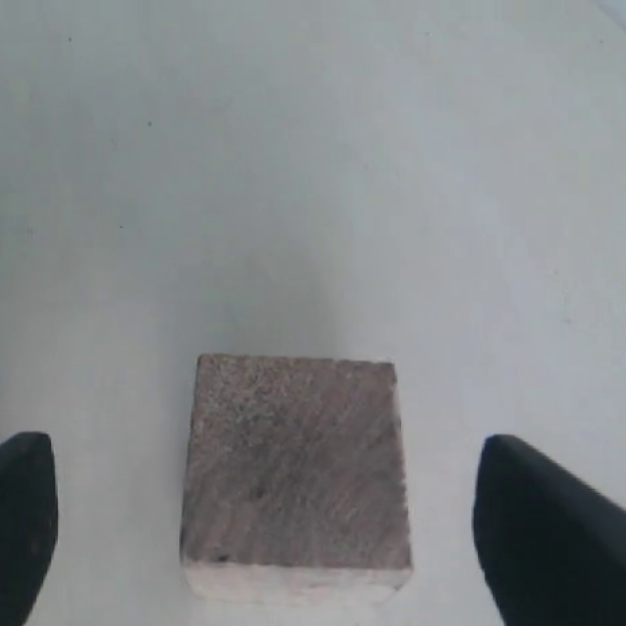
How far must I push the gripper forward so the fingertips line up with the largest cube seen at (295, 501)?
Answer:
16 mm.
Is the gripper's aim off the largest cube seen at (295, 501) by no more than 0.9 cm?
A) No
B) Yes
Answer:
A)
